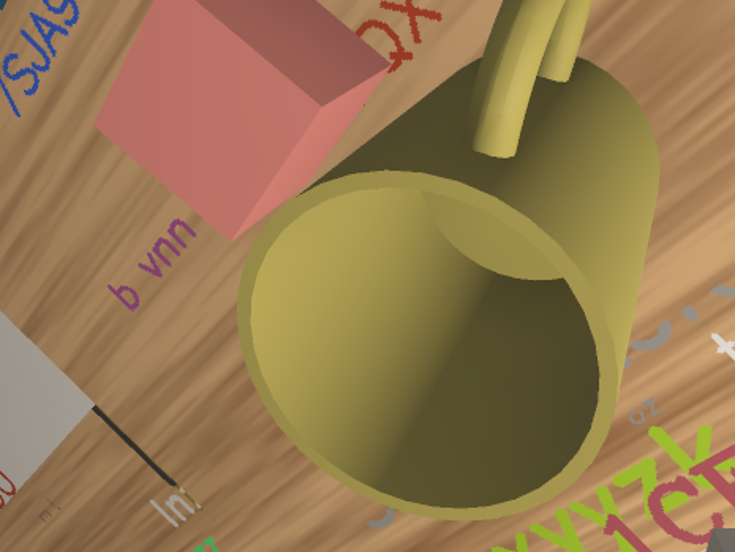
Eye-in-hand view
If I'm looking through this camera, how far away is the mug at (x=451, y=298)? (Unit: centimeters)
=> 23 centimeters
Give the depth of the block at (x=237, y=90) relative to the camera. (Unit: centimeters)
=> 20 centimeters
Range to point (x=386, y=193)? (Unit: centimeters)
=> 22 centimeters
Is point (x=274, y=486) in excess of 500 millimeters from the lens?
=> nope
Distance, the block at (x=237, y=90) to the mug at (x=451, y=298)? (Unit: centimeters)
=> 8 centimeters
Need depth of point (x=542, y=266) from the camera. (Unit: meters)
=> 0.24 meters
